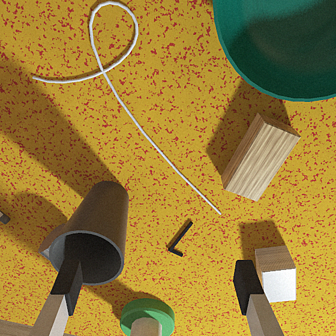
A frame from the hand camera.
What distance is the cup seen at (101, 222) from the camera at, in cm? 29.5cm
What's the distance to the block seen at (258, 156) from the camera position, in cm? 31.9cm
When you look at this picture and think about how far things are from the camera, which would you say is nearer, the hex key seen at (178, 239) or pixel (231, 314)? The hex key seen at (178, 239)
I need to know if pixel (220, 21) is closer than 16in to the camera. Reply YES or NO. YES
